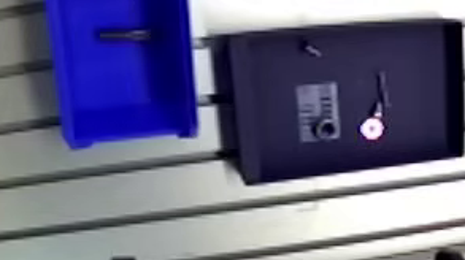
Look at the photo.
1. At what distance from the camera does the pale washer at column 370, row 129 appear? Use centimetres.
52.3
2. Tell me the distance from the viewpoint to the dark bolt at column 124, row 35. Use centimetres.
48.4
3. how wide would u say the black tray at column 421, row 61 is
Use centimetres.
13.1
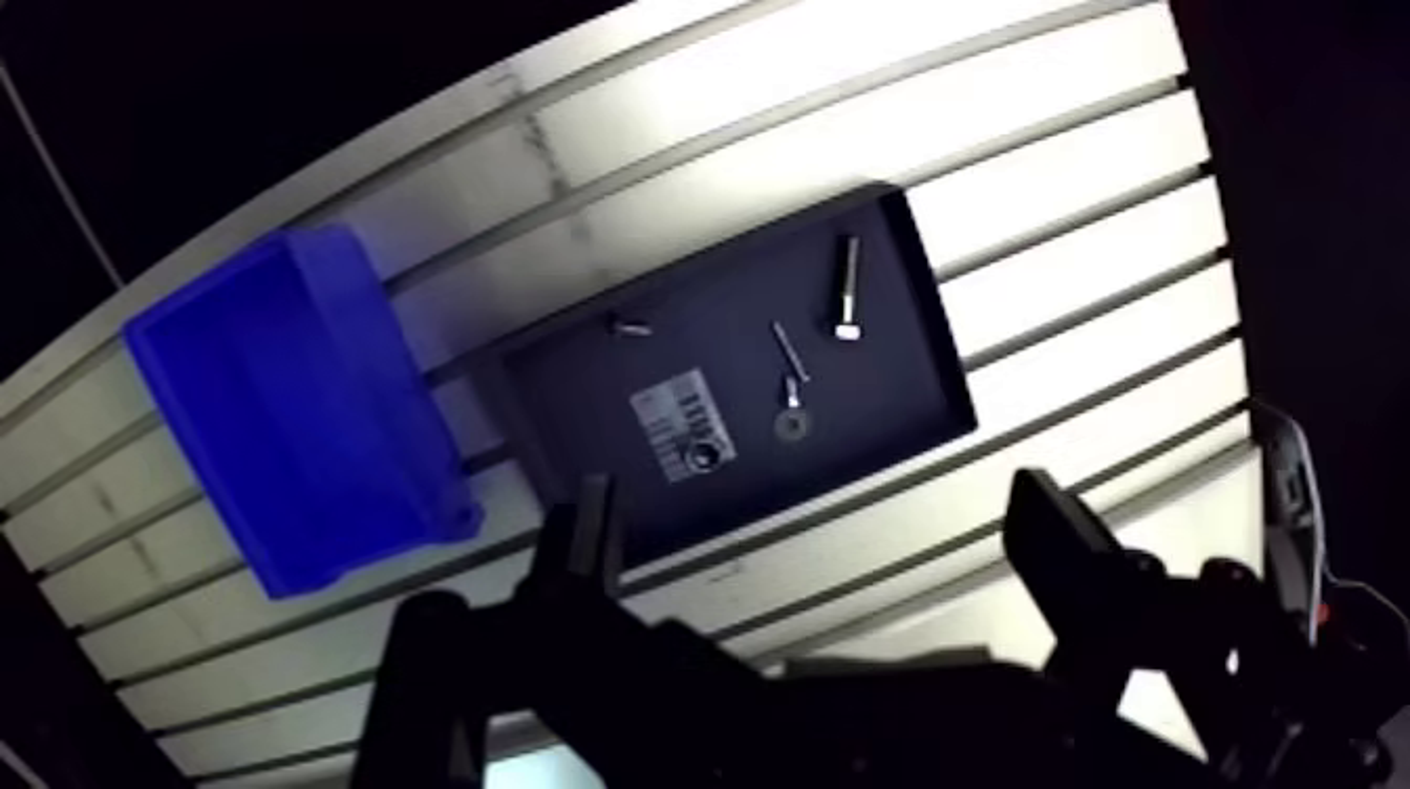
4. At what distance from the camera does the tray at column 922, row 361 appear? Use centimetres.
38.4
